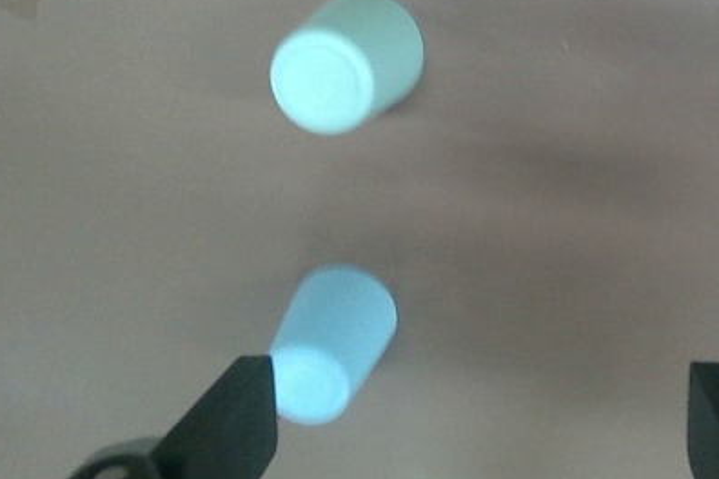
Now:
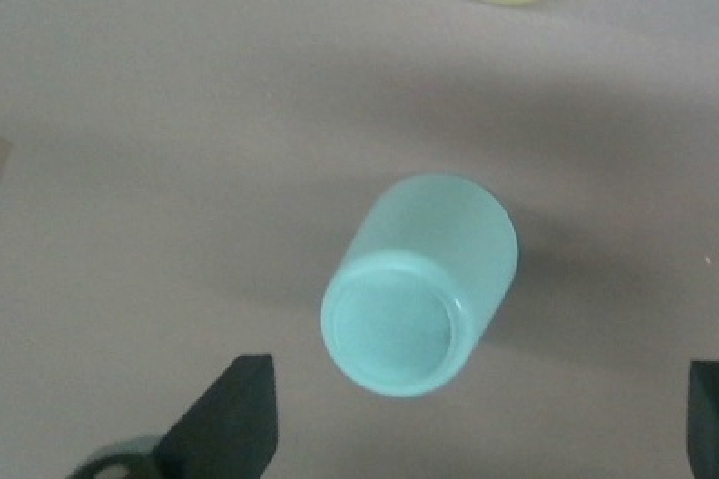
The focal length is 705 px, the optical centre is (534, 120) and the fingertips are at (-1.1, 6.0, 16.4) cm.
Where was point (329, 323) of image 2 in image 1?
[277, 79]
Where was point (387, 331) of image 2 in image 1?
[315, 83]
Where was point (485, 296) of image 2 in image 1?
[397, 72]
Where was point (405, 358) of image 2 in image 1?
[329, 101]
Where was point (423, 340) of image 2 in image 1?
[342, 89]
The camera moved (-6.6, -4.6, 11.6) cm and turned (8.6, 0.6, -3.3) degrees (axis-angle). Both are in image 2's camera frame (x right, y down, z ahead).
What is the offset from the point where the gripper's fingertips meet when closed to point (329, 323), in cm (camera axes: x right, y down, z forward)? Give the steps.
Same point in image 1: (277, 79)
Lens distortion: small
Corrected for the turn = (277, 79) rotated by (-8.6, -0.6, 3.3) degrees = (268, 170)
Shift in y = 170 − 323 = -153 px
Pixels from centre = 170 − 120 = 50 px
Depth = (focal length × move down − pixels from centre × move ahead) ÷ shift = (705 × (-4.6) − 50 × 11.6) ÷ (-153) = (-3243 − 580) ÷ (-153) = -3823 ÷ (-153) = 25.0 cm
Right of the camera = (x − centre x) × depth ÷ focal length = (329 − 534) × 25.0 ÷ 705 = -7.3 cm
Down from the camera = (y − centre y) × depth ÷ focal length = (323 − 120) × 25.0 ÷ 705 = 7.2 cm
Offset = (right, down, depth) − fingertips = (-7.3, 7.2, 25.0) − (-1.1, 6.0, 16.4) = (-6.2, 1.2, 8.6) cm
Between the fingers? no
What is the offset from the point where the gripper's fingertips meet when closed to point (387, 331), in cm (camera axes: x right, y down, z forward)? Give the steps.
Same point in image 1: (315, 83)
Lens distortion: small
Corrected for the turn = (315, 83) rotated by (-8.6, -0.6, 3.3) degrees = (306, 176)
Shift in y = 176 − 331 = -155 px
Pixels from centre = 176 − 120 = 56 px
Depth = (focal length × move down − pixels from centre × move ahead) ÷ shift = (705 × (-4.6) − 56 × 11.6) ÷ (-155) = (-3243 − 649.6) ÷ (-155) = -3892.6 ÷ (-155) = 25.1 cm
Right of the camera = (x − centre x) × depth ÷ focal length = (387 − 534) × 25.1 ÷ 705 = -5.2 cm
Down from the camera = (y − centre y) × depth ÷ focal length = (331 − 120) × 25.1 ÷ 705 = 7.5 cm
Offset = (right, down, depth) − fingertips = (-5.2, 7.5, 25.1) − (-1.1, 6.0, 16.4) = (-4.1, 1.5, 8.7) cm
Between the fingers? no
